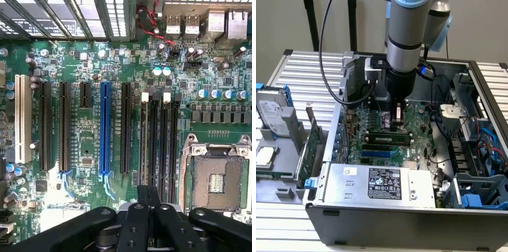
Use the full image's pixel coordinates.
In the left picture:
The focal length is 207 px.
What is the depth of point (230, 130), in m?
0.212
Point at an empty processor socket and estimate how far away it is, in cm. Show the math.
Pixel: (218, 181)
Edge pixels: (194, 181), (240, 184)
Apparent size = sqrt((240 - 194)**2 + (184 - 181)**2) = 46 px
Real size ~ 4.9 cm
Distance = focal length * real size / apparent size = 207 * 4.9 / 46 = 22.1 cm
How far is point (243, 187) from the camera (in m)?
0.214
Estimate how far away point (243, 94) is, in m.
0.203
